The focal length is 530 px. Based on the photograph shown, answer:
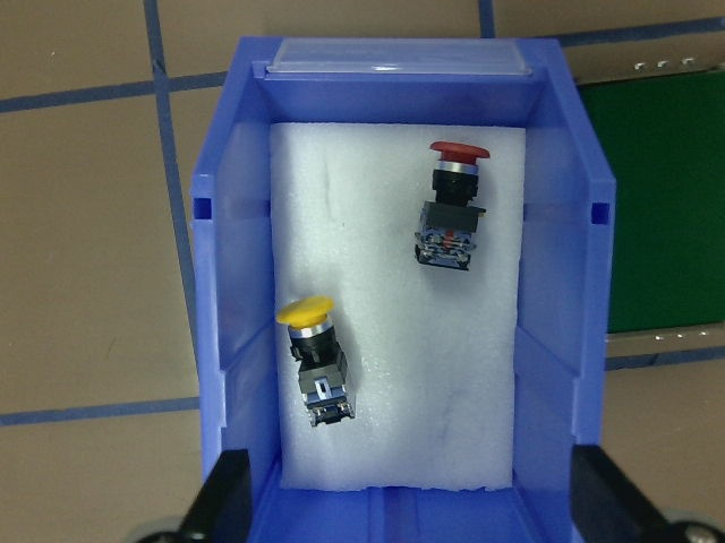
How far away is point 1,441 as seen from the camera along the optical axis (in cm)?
42.1

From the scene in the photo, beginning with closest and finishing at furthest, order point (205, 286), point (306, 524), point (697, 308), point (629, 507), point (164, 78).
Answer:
1. point (629, 507)
2. point (205, 286)
3. point (697, 308)
4. point (306, 524)
5. point (164, 78)

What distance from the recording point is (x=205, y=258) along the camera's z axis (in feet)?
0.855

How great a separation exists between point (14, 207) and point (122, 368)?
14.8 centimetres

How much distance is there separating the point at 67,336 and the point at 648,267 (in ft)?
1.369

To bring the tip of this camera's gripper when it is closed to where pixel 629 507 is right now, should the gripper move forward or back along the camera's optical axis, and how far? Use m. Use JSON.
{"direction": "back", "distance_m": 0.046}

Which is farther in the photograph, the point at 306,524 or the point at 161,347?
the point at 161,347

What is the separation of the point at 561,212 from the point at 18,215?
0.389 m

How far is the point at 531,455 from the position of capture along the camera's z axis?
33.3 cm

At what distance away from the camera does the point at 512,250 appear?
36.1 cm

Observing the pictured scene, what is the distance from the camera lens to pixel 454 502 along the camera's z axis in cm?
36.7

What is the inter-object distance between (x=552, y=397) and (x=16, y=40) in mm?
446

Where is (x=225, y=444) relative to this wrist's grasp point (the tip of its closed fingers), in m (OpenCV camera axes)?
(-0.086, 0.032, 0.116)

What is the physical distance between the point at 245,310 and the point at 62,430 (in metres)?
0.226

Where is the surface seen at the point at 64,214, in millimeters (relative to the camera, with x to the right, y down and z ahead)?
(-229, -45, 399)

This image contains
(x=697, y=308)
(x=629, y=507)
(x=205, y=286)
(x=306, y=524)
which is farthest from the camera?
(x=306, y=524)

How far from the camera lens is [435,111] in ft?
1.128

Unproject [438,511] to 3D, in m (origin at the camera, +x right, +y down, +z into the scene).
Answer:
(0.050, 0.163, 0.357)

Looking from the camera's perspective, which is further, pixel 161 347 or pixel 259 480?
pixel 161 347

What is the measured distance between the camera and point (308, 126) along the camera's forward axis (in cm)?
35.5

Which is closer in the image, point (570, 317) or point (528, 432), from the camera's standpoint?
point (570, 317)

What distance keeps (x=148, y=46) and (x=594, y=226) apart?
1.087ft

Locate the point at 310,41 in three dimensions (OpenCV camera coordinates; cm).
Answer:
(-3.4, -14.7, 33.1)

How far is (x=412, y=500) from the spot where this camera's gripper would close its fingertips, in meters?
0.233

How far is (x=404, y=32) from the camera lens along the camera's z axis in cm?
37.8

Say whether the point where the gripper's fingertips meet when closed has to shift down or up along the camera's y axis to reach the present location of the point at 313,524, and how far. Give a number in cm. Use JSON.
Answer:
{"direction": "down", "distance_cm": 10.8}

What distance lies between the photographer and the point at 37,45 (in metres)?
0.386
